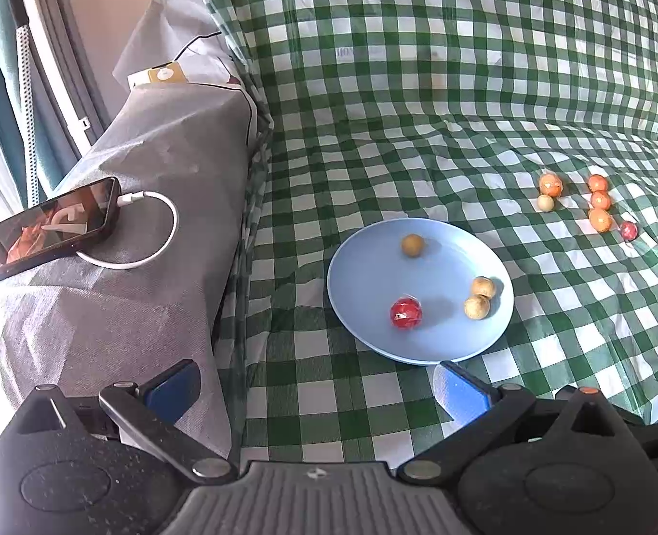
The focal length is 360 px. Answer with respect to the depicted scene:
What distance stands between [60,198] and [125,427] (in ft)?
0.919

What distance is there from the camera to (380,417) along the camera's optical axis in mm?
289

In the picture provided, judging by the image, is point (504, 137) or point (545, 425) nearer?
point (545, 425)

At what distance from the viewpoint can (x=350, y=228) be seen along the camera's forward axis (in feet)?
1.484

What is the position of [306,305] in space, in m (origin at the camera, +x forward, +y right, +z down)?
(0.369, -0.023, 0.039)

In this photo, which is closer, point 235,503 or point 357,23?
point 235,503

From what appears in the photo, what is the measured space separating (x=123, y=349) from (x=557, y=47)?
0.892 metres

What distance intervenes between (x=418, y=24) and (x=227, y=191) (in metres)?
0.488

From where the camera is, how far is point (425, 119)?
62.8 cm

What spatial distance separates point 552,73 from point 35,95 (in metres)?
1.104

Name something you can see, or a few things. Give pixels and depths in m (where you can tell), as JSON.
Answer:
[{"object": "grey cover", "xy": [113, 317], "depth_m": 0.207}, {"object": "green-checked cloth", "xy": [426, 124], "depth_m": 0.622}, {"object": "blue plate", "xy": [364, 264], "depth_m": 0.399}, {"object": "white cable", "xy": [176, 217]}, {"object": "phone", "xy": [48, 230], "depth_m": 0.224}, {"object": "tan fruit", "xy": [412, 246], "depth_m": 0.407}]

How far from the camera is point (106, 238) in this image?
229 mm

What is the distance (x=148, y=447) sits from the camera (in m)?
0.063

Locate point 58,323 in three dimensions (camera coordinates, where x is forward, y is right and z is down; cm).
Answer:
(18.3, -17.6, 3.6)

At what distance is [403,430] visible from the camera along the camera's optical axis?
0.917 feet

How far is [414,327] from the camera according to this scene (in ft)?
1.136

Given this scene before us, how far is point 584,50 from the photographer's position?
53.8cm

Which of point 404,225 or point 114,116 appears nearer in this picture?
point 404,225
